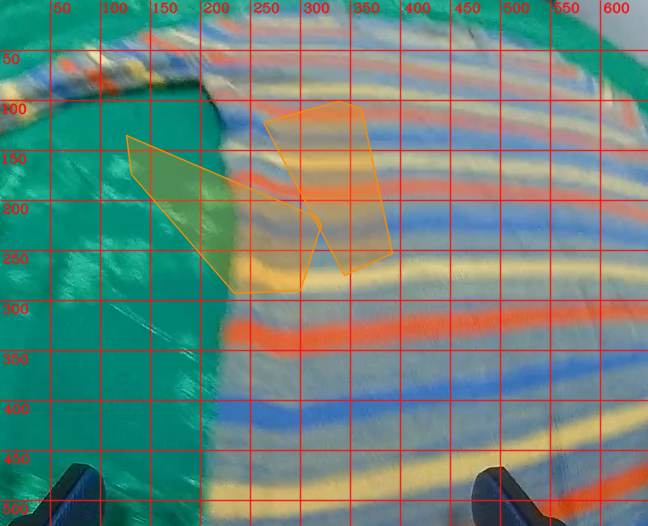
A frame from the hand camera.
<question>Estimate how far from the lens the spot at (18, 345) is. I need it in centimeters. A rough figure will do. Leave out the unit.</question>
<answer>14</answer>
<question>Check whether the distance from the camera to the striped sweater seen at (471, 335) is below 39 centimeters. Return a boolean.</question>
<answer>True</answer>
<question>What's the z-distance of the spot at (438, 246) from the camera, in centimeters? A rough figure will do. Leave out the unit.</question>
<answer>20</answer>
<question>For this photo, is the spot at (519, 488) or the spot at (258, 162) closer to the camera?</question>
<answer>spot at (519, 488)</answer>
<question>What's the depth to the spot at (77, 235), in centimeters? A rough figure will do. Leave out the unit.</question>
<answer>18</answer>
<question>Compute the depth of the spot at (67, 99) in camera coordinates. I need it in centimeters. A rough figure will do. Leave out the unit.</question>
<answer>26</answer>
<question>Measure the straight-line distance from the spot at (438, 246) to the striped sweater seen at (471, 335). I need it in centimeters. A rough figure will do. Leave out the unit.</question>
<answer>5</answer>
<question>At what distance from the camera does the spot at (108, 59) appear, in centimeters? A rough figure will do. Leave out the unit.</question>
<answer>30</answer>
